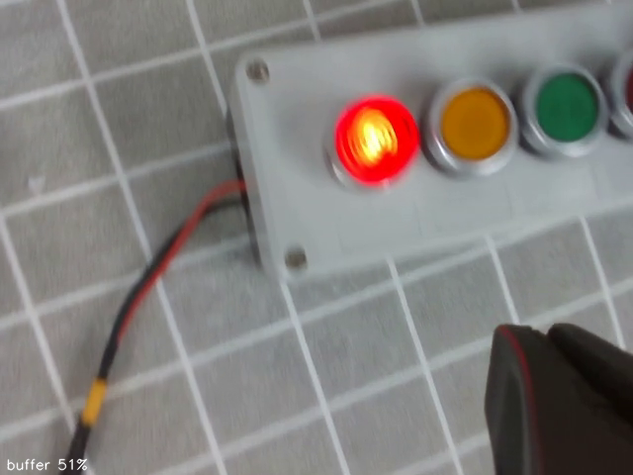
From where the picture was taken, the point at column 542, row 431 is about 79 millimetres away.
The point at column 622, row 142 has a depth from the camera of 207 millimetres.
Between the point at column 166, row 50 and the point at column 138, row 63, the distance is 12 millimetres.
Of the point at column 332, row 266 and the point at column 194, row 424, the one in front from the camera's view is the point at column 332, row 266.
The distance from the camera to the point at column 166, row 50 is 247 millimetres.
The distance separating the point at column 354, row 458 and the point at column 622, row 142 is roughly 160 millimetres.
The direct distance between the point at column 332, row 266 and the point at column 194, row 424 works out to 100 millimetres.
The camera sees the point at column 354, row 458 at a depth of 254 millimetres.
